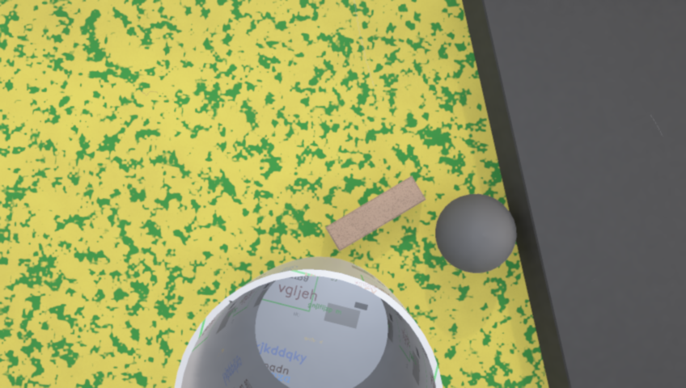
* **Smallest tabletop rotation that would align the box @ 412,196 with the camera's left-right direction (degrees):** 31
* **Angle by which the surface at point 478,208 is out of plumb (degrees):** 50
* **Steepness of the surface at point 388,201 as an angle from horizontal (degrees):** 0
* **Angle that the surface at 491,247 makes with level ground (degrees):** 22
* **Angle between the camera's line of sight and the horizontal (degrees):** 88
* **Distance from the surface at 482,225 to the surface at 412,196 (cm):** 4.4
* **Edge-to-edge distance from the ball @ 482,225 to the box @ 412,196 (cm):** 1.1
